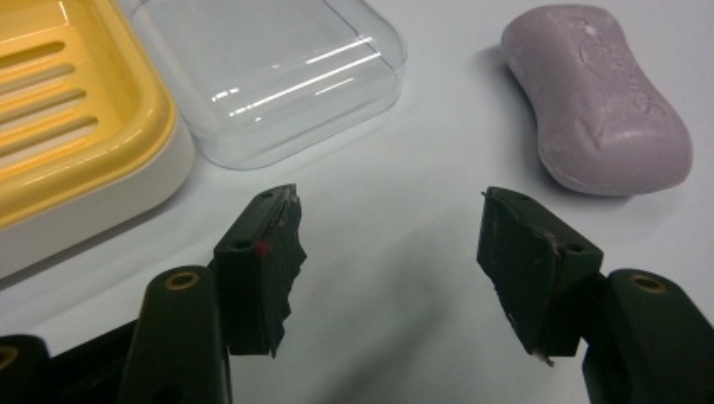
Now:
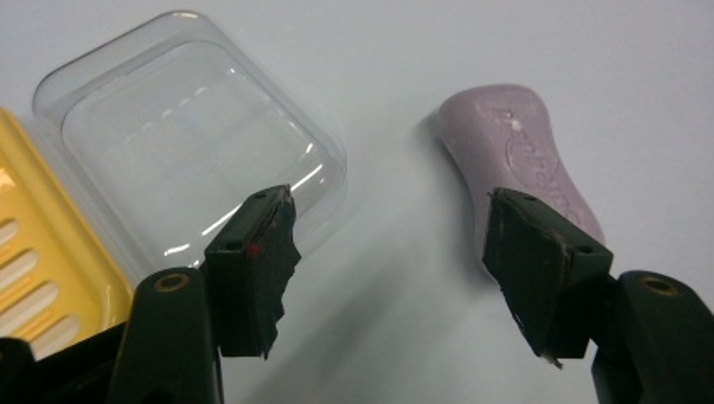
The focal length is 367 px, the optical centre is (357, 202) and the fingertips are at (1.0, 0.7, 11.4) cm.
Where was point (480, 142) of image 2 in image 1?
[551, 43]
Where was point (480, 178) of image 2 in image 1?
[548, 78]
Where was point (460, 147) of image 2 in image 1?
[527, 53]
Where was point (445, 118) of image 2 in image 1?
[511, 31]
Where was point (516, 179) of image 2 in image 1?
[591, 72]
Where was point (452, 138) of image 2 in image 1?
[517, 47]
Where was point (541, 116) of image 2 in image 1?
[616, 29]
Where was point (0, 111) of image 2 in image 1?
out of view
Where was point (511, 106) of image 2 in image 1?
[585, 16]
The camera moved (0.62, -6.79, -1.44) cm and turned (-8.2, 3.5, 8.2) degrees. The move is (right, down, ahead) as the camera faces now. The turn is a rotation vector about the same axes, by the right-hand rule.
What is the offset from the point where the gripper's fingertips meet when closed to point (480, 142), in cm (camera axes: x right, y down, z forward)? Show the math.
Same point in image 1: (551, 43)
Lens distortion: small
Corrected for the turn = (551, 43) rotated by (8.2, -3.5, -8.2) degrees = (508, -45)
Parallax in y = -45 - 142 = -187 px
Pixels from centre = -45 - 202 = -247 px
Depth = (focal length · move down - pixels from centre · move ahead) / parallax = (367 · (-6.79) - (-247) · (-1.44)) / (-187) = (-2491.93 - 355.68) / (-187) = -2847.61 / (-187) = 15.2 cm
Right of the camera = (x - centre x) · depth / focal length = (480 - 357) · 15.2 / 367 = 5.1 cm
Down from the camera = (y - centre y) · depth / focal length = (142 - 202) · 15.2 / 367 = -2.5 cm
From the fingertips = (right, down, depth) - fingertips = (5.1, -2.5, 15.2) - (1.0, 0.7, 11.4) = (4.1, -3.2, 3.8) cm
Between the fingers? no
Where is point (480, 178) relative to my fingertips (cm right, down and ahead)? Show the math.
Same point in image 1: (548, 78)
Lens distortion: small
Corrected for the turn = (548, 78) rotated by (8.2, -3.5, -8.2) degrees = (508, -5)
Parallax in y = -5 - 178 = -183 px
Pixels from centre = -5 - 202 = -207 px
Depth = (focal length · move down - pixels from centre · move ahead) / parallax = (367 · (-6.79) - (-207) · (-1.44)) / (-183) = (-2491.93 - 298.08) / (-183) = -2790.01 / (-183) = 15.2 cm
Right of the camera = (x - centre x) · depth / focal length = (480 - 357) · 15.2 / 367 = 5.1 cm
Down from the camera = (y - centre y) · depth / focal length = (178 - 202) · 15.2 / 367 = -1.0 cm
From the fingertips = (right, down, depth) - fingertips = (5.1, -1.0, 15.2) - (1.0, 0.7, 11.4) = (4.1, -1.7, 3.8) cm
Between the fingers? no
